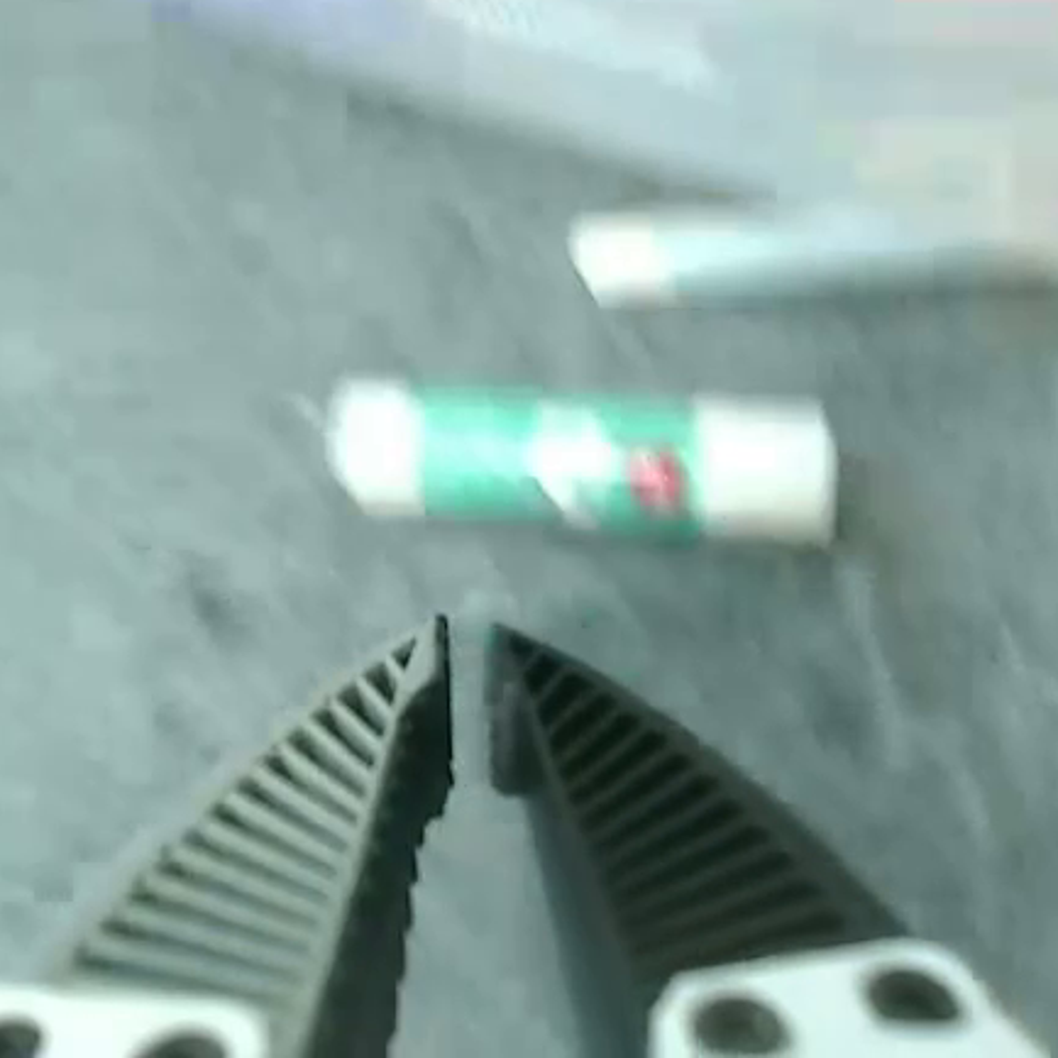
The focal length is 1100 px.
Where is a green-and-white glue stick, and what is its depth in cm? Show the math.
Location: (587, 460)
Edges: (580, 526), (586, 397)
Size in pixels = sqrt((586 - 580)**2 + (526 - 397)**2) = 129 px
True size ~ 2.3 cm
Distance = focal length * true size / size in pixels = 1100 * 2.3 / 129 = 19.6 cm
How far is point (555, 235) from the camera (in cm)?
22.5
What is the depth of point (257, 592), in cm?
20.2
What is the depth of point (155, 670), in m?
0.20
